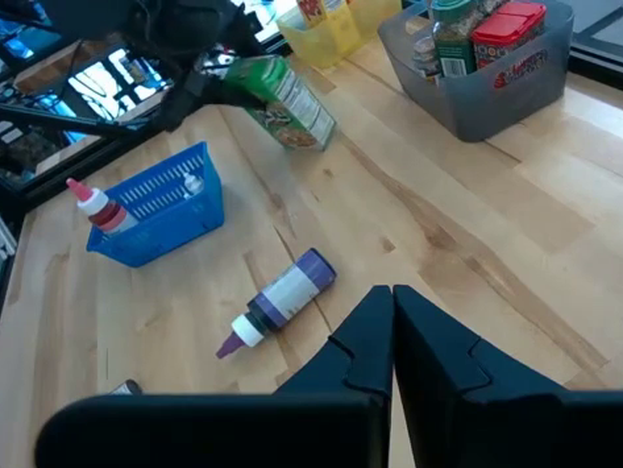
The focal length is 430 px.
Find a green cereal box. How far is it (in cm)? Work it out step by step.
Location: (298, 120)
Opposite edges: (244, 58), (319, 150)
Span in pixels = √((319 - 244)² + (150 - 58)²) = 119 px
True span ≈ 13.2 cm
Depth = focal length × true span / span in pixels = 430 × 13.2 / 119 = 47.7 cm
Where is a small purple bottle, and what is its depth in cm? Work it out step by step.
Location: (286, 295)
Opposite edges: (217, 356), (326, 260)
Span in pixels = √((326 - 217)² + (356 - 260)²) = 145 px
True span ≈ 12.1 cm
Depth = focal length × true span / span in pixels = 430 × 12.1 / 145 = 35.9 cm
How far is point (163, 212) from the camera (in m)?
0.457
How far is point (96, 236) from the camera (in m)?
0.469
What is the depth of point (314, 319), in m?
0.368
